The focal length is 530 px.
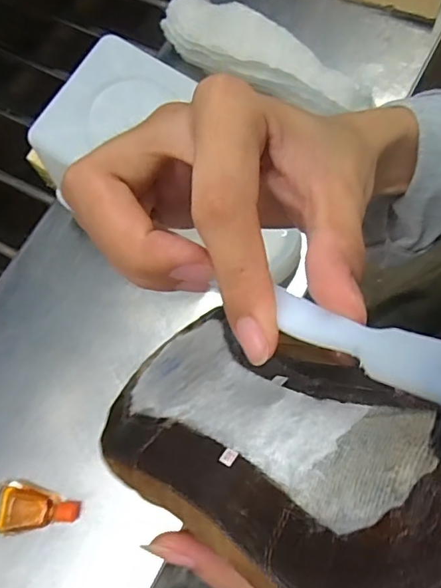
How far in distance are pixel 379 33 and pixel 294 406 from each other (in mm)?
462

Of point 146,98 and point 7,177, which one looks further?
point 7,177

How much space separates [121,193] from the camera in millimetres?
158

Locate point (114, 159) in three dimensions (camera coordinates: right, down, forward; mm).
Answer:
(-31, -40, 162)

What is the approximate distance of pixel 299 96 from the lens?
0.461 meters

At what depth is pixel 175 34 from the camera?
484 millimetres

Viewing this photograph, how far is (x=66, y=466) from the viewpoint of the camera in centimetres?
40.8

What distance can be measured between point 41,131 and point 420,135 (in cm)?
23.1

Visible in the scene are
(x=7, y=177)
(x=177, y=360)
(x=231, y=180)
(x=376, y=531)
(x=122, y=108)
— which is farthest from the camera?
(x=7, y=177)

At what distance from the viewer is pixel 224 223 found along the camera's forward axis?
14.6cm

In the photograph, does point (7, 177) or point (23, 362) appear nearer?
point (23, 362)

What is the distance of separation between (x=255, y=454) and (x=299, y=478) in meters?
0.027

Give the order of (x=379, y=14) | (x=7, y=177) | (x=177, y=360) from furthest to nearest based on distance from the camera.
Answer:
(x=7, y=177) → (x=379, y=14) → (x=177, y=360)

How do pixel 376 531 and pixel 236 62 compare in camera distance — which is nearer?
pixel 376 531

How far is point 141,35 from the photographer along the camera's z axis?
0.907 metres

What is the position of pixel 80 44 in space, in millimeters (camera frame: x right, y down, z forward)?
(-246, -446, 968)

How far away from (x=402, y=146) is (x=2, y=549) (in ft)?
1.272

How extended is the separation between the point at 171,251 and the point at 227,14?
1.286ft

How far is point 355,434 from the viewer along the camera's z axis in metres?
0.131

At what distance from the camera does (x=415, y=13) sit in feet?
1.624

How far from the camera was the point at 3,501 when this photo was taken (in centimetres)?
39.1

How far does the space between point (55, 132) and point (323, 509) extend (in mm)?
293

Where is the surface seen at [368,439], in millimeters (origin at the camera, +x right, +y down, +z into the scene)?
(37, 36, 126)
